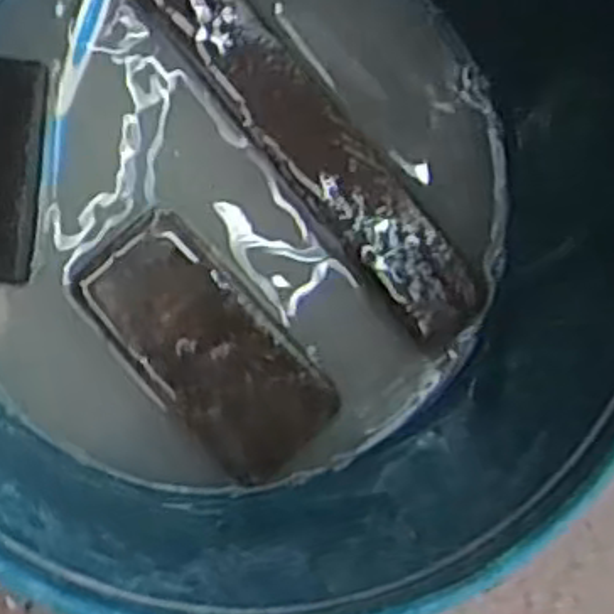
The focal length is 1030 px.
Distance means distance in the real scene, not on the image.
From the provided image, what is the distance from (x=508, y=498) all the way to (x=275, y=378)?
0.141 meters

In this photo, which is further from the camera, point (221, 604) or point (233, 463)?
point (233, 463)

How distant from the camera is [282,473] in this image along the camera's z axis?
1.567ft

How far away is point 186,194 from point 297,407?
11.2 centimetres

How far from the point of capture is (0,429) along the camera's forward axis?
41.5 cm

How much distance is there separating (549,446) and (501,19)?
0.181 metres

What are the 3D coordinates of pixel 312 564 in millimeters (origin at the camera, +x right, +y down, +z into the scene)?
(2, 90, 374)

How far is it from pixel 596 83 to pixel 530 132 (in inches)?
2.45

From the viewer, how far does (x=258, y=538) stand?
1.341 feet

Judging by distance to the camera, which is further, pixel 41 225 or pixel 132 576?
pixel 41 225

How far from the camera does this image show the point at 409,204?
471 millimetres

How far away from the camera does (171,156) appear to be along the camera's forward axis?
1.575 ft

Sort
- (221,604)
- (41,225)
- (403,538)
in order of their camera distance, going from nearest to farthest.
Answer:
(221,604), (403,538), (41,225)

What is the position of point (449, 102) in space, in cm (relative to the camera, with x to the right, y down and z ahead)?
(7.0, -10.1, 50.3)

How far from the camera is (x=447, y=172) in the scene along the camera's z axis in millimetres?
518

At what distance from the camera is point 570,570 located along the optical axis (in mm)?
688

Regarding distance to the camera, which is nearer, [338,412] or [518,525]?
[518,525]

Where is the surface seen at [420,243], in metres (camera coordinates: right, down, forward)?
(0.052, -0.029, 0.477)

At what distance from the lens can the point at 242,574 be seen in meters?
0.369

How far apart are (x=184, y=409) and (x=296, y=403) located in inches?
1.99

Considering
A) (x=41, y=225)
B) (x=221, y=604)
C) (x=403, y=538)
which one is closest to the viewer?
(x=221, y=604)

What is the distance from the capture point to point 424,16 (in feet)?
1.614

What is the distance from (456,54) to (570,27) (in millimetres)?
94
